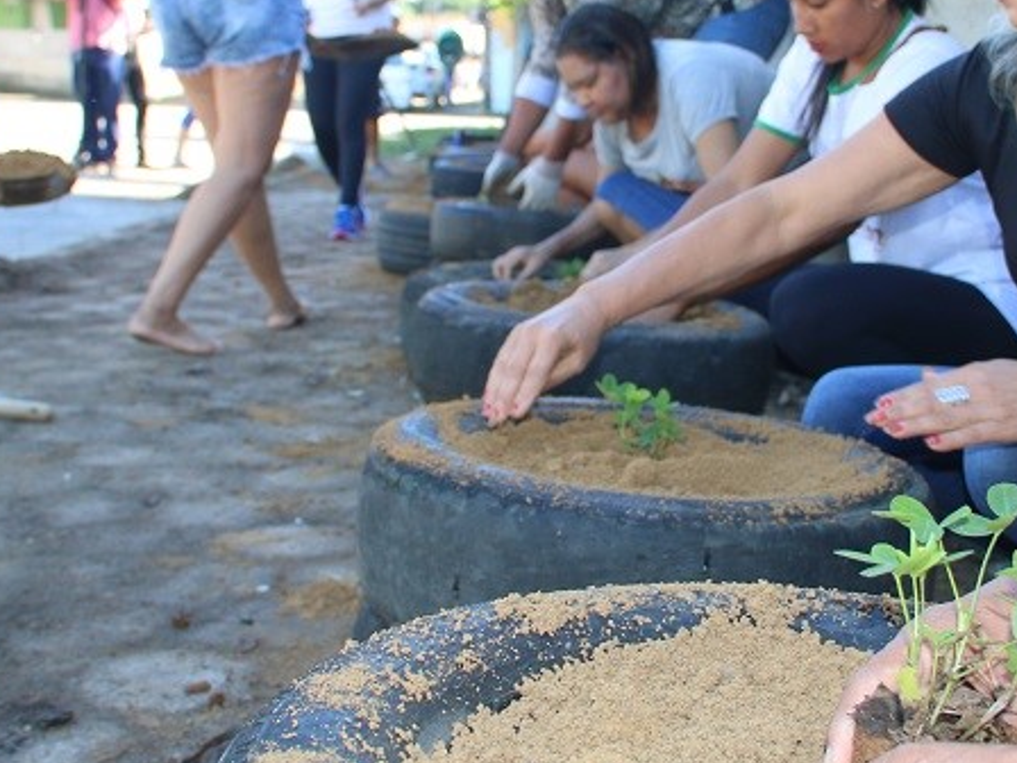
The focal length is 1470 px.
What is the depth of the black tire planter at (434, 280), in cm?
405.9
